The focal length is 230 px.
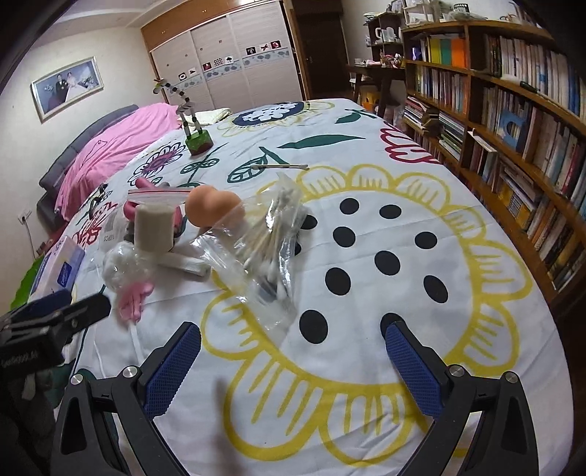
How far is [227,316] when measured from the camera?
0.14m

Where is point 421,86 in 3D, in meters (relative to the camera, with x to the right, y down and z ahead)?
(0.862, -1.168, 1.022)

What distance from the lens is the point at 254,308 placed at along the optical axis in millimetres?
139

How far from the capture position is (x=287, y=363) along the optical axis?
0.375 ft

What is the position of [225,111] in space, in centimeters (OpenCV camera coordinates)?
(-77.4, -164.3, 205.7)

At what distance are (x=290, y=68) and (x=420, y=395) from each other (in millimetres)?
3790

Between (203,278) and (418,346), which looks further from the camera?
(203,278)

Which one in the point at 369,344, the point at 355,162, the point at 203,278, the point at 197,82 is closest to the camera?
the point at 369,344

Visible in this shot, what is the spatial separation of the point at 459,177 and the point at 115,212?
1.31m

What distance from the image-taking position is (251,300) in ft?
0.47

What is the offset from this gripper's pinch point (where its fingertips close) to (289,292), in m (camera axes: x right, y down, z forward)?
(-0.004, -0.015, 0.010)

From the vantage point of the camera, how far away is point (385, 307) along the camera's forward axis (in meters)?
0.12

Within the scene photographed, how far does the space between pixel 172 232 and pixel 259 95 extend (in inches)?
145.97

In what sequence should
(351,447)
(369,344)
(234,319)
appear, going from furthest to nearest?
(234,319), (369,344), (351,447)

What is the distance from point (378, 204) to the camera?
0.579 feet

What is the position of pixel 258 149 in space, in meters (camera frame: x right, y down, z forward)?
(-0.049, -0.149, 0.284)

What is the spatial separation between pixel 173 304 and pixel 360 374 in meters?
0.14

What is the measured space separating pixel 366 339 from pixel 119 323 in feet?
0.64

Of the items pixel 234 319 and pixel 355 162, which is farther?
pixel 355 162

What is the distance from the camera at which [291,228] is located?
161 mm

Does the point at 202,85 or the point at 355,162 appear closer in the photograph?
the point at 355,162

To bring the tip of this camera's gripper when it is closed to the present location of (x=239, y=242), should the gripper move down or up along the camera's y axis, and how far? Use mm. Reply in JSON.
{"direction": "up", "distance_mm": 48}

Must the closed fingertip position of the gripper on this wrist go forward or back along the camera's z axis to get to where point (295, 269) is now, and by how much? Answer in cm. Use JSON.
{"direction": "forward", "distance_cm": 2.3}

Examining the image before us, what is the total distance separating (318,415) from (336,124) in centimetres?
36.0

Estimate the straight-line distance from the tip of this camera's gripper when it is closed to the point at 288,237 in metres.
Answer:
0.06

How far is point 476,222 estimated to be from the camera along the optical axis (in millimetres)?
144

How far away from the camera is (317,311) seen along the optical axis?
0.429ft
